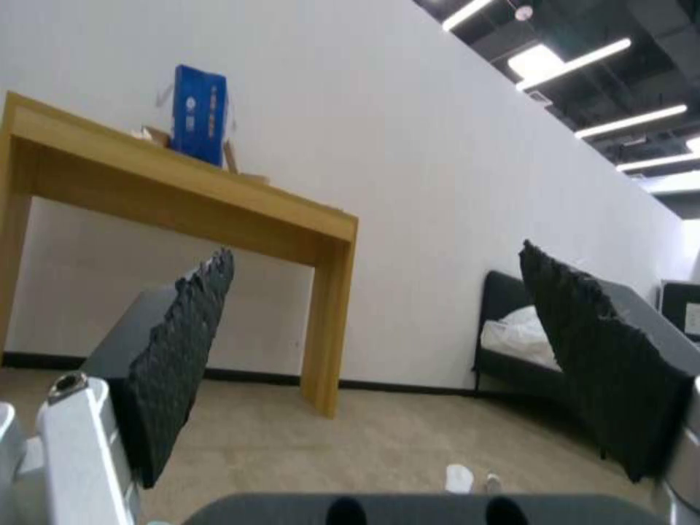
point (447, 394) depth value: 105.9in
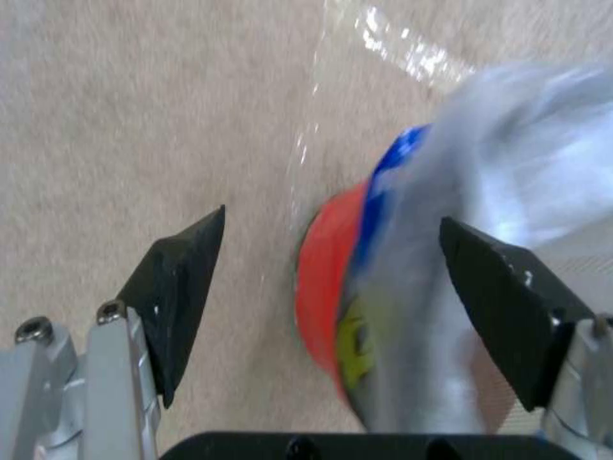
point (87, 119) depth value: 13.9in
